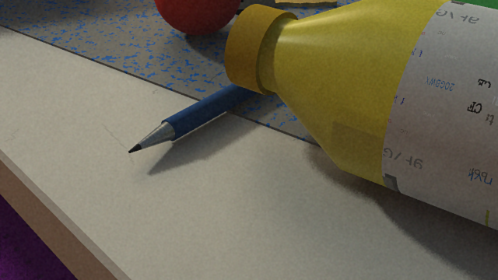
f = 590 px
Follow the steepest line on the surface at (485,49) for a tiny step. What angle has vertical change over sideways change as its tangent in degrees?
Around 28°.
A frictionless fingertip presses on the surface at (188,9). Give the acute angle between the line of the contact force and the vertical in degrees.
Around 87°.
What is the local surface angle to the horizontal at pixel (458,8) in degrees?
Around 2°.
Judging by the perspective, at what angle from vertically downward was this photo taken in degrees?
Around 55°.
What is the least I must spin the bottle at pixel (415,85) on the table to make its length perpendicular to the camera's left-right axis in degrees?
Around 55°.
